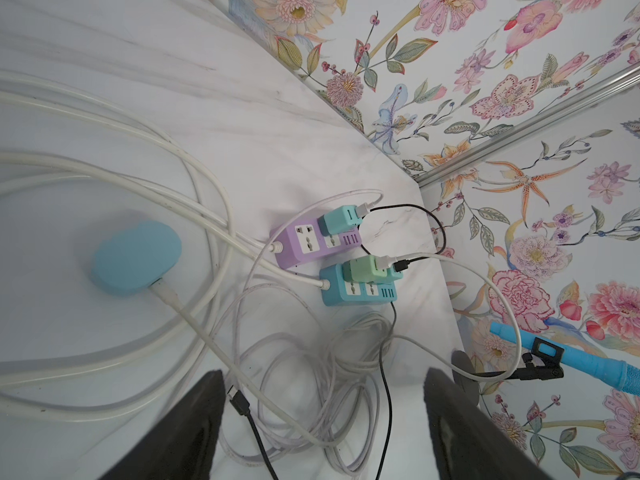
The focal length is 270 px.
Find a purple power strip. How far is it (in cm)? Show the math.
Pixel: (307, 245)
Opposite edges: (309, 217), (321, 257)
Apparent span = √((321 - 309)² + (257 - 217)²) = 42 px
Real span ≈ 5.1 cm
Depth = focal length × real span / apparent span = 270 × 5.1 / 42 = 32.8 cm
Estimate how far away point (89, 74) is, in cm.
23.4
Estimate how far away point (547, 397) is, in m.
0.631
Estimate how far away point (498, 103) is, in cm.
70.1
